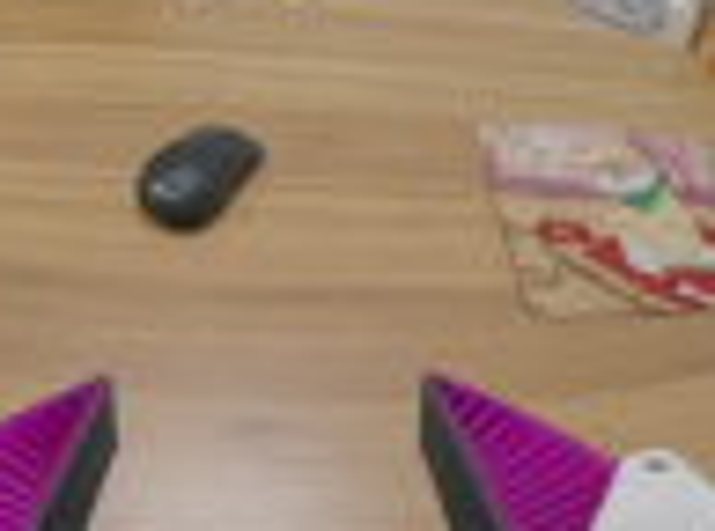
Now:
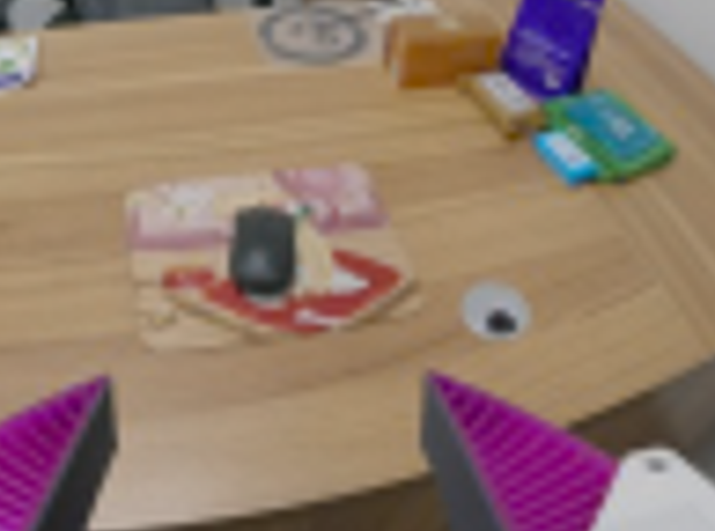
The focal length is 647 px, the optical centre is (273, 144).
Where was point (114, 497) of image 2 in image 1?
hidden
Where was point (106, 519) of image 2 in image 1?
hidden
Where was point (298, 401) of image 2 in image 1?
[692, 386]
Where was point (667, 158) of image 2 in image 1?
out of view
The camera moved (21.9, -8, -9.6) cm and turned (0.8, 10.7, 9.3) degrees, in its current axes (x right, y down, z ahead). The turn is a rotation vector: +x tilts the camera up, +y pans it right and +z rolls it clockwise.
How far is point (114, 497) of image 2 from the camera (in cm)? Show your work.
Same point in image 1: hidden, so can't triangulate
Estimated depth: about 41.4 cm
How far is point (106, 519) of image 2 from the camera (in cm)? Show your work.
Same point in image 1: hidden, so can't triangulate
Estimated depth: about 40.1 cm
